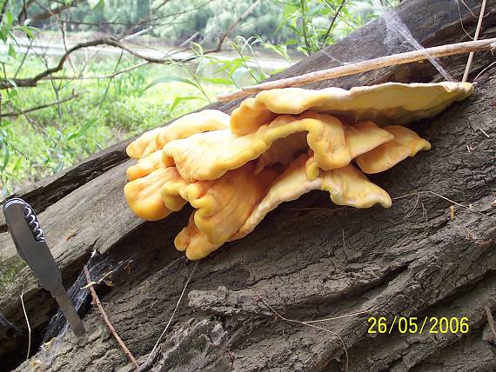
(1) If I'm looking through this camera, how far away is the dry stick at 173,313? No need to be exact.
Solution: 775 mm
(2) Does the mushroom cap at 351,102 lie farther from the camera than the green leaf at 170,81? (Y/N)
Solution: N
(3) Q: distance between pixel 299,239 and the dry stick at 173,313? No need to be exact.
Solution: 172 mm
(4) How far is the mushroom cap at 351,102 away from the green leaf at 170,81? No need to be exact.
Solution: 423 mm
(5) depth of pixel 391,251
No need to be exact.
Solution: 707 mm
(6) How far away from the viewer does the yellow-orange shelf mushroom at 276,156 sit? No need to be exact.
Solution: 729 mm
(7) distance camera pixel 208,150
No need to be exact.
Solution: 688 mm
